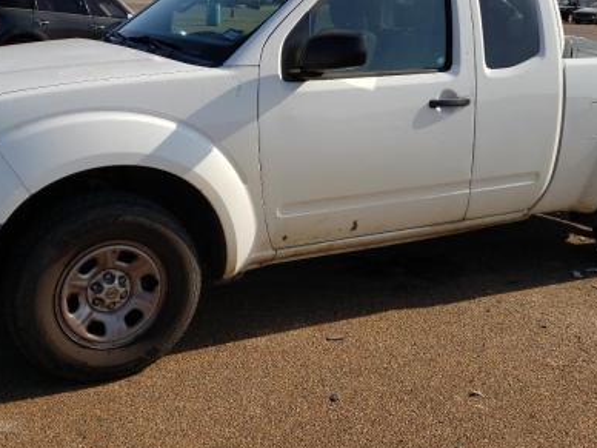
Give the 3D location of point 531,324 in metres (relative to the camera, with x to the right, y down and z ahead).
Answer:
(1.25, 0.53, 4.52)

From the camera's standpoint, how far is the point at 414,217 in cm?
438

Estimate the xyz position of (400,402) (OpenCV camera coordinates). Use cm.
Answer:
(44, 76, 363)

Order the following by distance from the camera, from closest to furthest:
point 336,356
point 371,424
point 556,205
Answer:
point 371,424 < point 336,356 < point 556,205

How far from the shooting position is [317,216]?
4.05m

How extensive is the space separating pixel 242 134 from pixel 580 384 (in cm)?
191

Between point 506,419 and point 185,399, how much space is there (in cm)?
135

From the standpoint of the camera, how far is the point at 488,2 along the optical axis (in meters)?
4.48

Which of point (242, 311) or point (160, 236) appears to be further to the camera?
point (242, 311)

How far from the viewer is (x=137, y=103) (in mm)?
3523

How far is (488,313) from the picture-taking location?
4.64 meters

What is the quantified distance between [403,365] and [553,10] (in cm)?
226

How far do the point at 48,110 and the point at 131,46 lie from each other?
3.26ft

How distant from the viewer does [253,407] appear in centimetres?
356

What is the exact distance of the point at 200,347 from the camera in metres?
4.14

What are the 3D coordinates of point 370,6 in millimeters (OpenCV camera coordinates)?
(358, -1087, 4188)

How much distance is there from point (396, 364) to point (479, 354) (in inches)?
17.3

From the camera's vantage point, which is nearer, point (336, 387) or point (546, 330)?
point (336, 387)

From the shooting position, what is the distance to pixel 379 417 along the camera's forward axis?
3.50 metres

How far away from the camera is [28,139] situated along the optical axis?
3.30m

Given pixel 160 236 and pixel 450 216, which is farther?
pixel 450 216

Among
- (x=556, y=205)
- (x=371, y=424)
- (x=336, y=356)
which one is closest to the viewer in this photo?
(x=371, y=424)

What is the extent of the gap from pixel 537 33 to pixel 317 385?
2.33m
